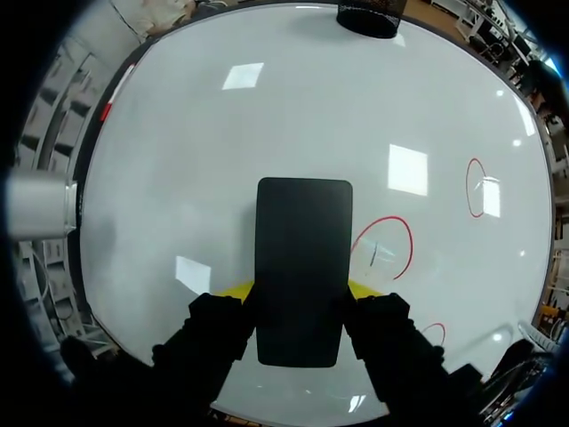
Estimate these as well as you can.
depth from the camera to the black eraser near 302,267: 8.9 cm
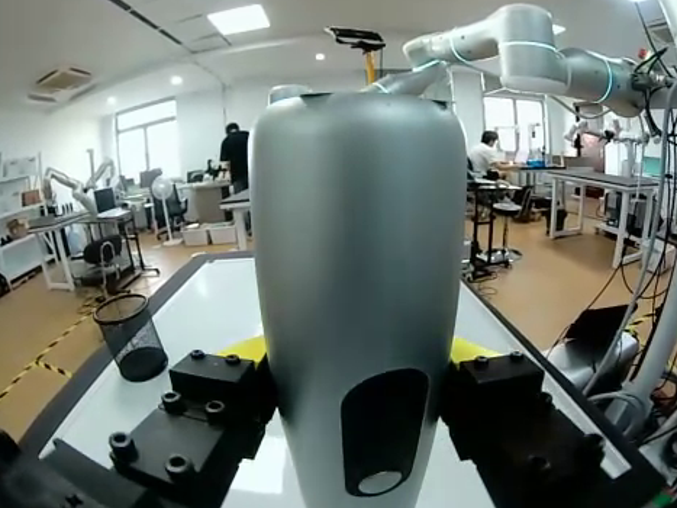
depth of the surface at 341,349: 7.2 cm
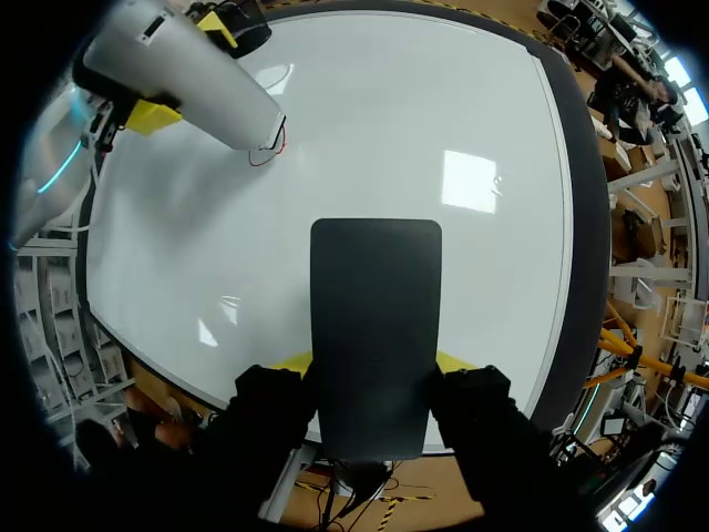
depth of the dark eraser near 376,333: 8.7 cm
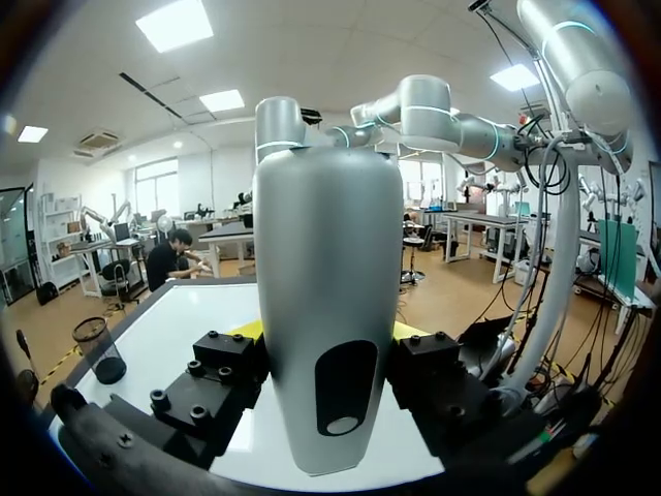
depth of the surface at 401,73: 210.5 cm
